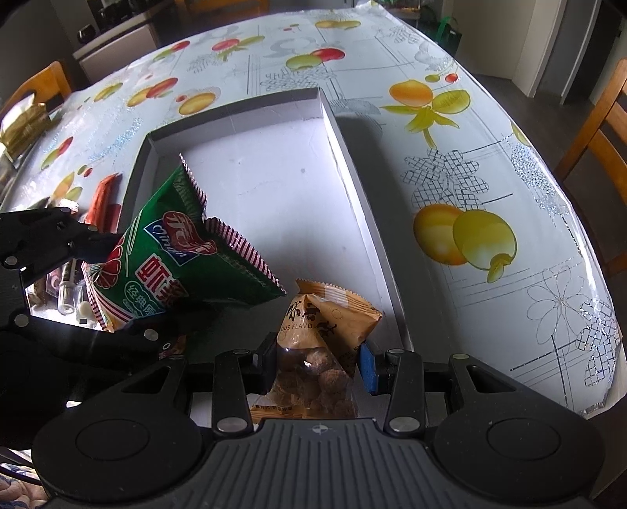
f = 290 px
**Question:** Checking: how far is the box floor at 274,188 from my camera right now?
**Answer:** 24.7 cm.

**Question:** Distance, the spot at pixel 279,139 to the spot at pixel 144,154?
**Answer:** 14.6 cm.

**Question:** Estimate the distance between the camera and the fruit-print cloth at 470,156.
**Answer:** 24.5 cm.

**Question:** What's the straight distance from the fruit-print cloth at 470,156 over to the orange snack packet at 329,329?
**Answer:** 22.9 cm.

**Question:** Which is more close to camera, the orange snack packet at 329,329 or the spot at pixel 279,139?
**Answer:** The orange snack packet at 329,329.

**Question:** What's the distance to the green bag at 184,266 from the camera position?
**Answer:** 13.8 cm.

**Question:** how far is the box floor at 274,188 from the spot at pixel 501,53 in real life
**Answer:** 229.6 cm.

